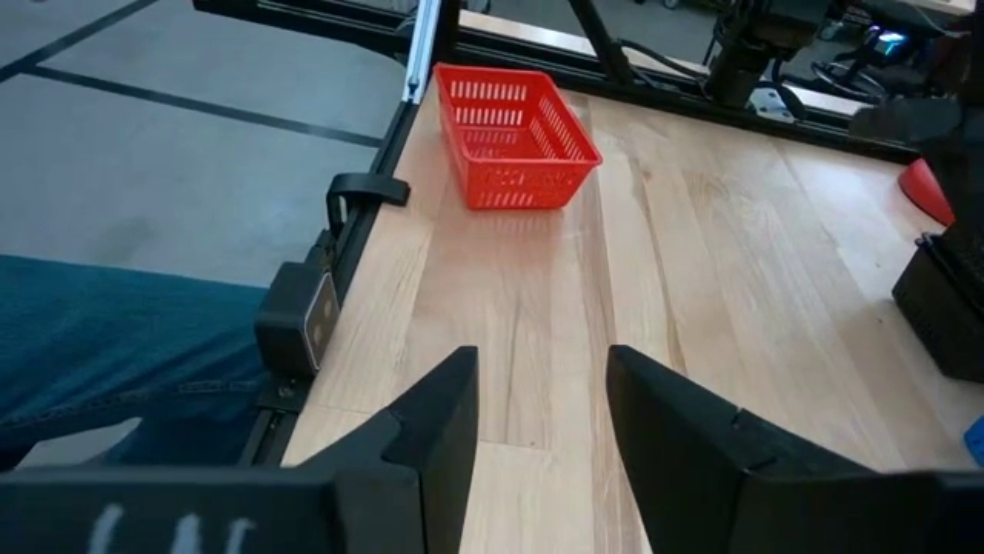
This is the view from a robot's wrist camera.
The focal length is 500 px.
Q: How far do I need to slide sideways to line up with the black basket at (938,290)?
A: 32.7 cm to the right, more or less.
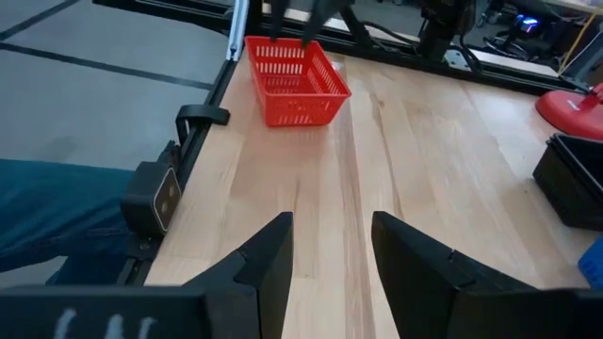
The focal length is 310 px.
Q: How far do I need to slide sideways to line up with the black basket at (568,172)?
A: 30.4 cm to the right, more or less.
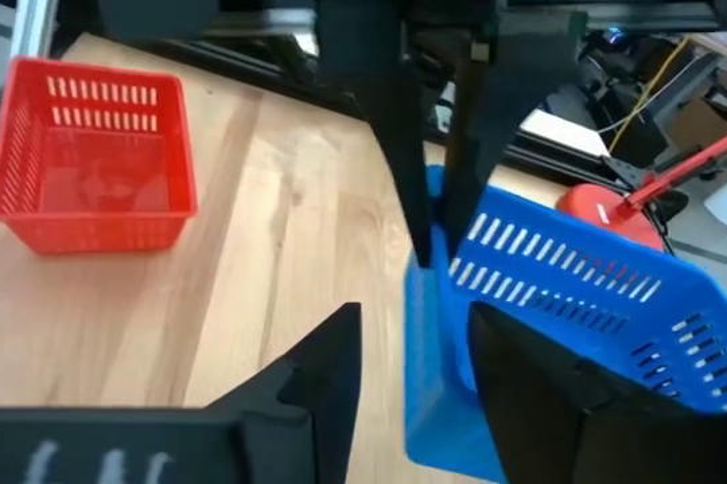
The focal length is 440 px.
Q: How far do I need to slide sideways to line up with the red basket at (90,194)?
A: 22.4 cm to the left, more or less.
